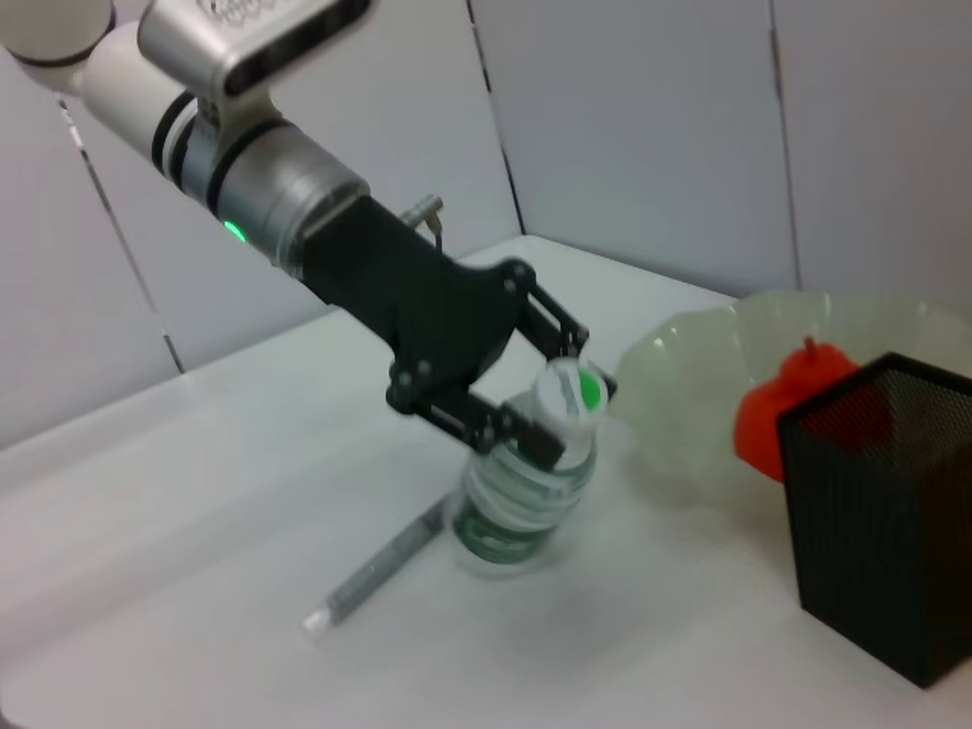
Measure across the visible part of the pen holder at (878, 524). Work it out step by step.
Real size ~ 13.0 cm
Opposite edges: (874, 362), (874, 656)
Size in the image = 656 - 362 = 294 px
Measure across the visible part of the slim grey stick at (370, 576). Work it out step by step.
Real size ~ 10.6 cm
Opposite edges: (308, 632), (442, 513)
Size in the image = sqrt((442 - 308)**2 + (632 - 513)**2) = 179 px
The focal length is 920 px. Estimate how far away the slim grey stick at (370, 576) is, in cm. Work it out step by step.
Distance from the camera = focal length * real size / size in the image = 920 * 10.6 / 179 = 54.5 cm
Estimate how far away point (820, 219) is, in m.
0.669
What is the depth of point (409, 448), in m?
0.674
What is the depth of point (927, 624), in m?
0.373
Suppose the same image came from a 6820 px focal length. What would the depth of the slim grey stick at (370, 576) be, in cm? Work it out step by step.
Distance from the camera = focal length * real size / size in the image = 6820 * 10.6 / 179 = 403.9 cm
